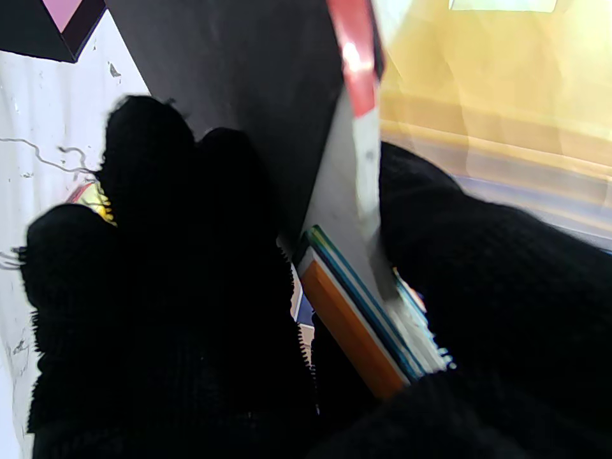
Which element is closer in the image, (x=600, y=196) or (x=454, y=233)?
(x=454, y=233)

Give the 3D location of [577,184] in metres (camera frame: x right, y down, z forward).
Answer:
(0.409, -0.069, 0.575)

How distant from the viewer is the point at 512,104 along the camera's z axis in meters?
0.575

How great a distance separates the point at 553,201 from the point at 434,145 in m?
0.198

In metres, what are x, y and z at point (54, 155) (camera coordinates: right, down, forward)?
(-0.215, -0.064, 0.275)

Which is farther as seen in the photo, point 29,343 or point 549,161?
point 549,161

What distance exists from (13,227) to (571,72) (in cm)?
74.9

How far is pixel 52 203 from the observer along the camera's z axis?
0.936ft

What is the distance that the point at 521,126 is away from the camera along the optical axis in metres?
0.575

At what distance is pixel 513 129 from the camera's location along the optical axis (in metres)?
0.575

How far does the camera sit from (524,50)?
22.70 inches

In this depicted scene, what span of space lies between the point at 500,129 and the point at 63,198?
604 millimetres

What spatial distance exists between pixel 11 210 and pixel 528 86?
68.9cm

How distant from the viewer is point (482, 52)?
578 mm

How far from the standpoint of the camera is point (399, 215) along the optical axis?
80 millimetres

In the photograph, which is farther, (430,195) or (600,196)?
(600,196)

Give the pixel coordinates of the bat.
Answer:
[355,82]

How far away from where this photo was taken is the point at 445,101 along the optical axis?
57.5 cm
